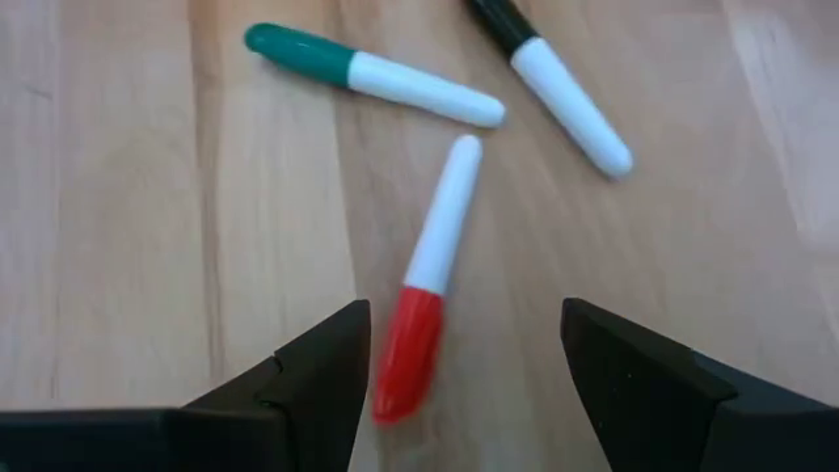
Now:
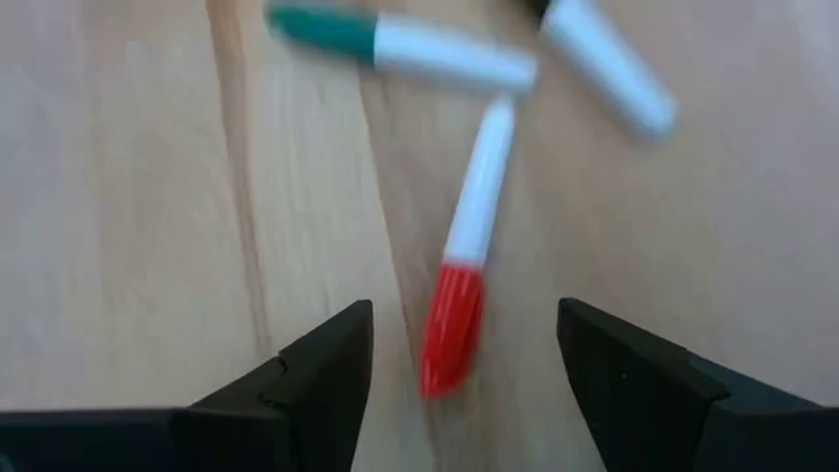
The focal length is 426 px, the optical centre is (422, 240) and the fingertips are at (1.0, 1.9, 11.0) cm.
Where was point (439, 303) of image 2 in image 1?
[397, 327]
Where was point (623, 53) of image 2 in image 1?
[588, 96]
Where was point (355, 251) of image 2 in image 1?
[317, 267]
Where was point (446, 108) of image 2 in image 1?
[416, 134]
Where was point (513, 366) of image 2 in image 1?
[469, 395]
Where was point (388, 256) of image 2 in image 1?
[350, 275]
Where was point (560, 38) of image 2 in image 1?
[529, 74]
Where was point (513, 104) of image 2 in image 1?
[481, 136]
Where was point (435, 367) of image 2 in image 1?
[390, 395]
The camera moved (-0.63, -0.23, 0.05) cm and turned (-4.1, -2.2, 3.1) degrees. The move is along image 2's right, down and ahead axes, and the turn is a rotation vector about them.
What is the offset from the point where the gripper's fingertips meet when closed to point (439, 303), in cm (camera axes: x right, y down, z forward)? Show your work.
Same point in image 1: (397, 327)
Lens distortion: small
Corrected for the turn = (397, 327) rotated by (4.1, 2.2, -3.1) degrees = (417, 296)
Disparity in x = 417 - 439 = -22 px
Pixels from centre = 417 - 422 = -5 px
Depth = (focal length * move right - pixels from centre * move ahead) / disparity = (426 * (-0.63) - (-5) * 0.05) / (-22) = (-268.38 - (-0.25)) / (-22) = -268.13 / (-22) = 12.2 cm
Right of the camera = (x - centre x) * depth / focal length = (439 - 422) * 12.2 / 426 = 0.5 cm
Down from the camera = (y - centre y) * depth / focal length = (303 - 240) * 12.2 / 426 = 1.8 cm
From the fingertips = (right, down, depth) - fingertips = (0.5, 1.8, 12.2) - (1.0, 1.9, 11.0) = (-0.5, -0.1, 1.2) cm
Between the fingers? maybe
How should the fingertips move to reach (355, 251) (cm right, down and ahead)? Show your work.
Same point in image 1: (317, 267)
Lens distortion: small
Corrected for the turn = (317, 267) rotated by (4.1, 2.2, -3.1) degrees = (335, 242)
Disparity in x = 335 - 355 = -20 px
Pixels from centre = 335 - 422 = -87 px
Depth = (focal length * move right - pixels from centre * move ahead) / disparity = (426 * (-0.63) - (-87) * 0.05) / (-20) = (-268.38 - (-4.35)) / (-20) = -264.03 / (-20) = 13.2 cm
Right of the camera = (x - centre x) * depth / focal length = (355 - 422) * 13.2 / 426 = -2.1 cm
Down from the camera = (y - centre y) * depth / focal length = (251 - 240) * 13.2 / 426 = 0.3 cm
From the fingertips = (right, down, depth) - fingertips = (-2.1, 0.3, 13.2) - (1.0, 1.9, 11.0) = (-3.1, -1.6, 2.2) cm
Between the fingers? no
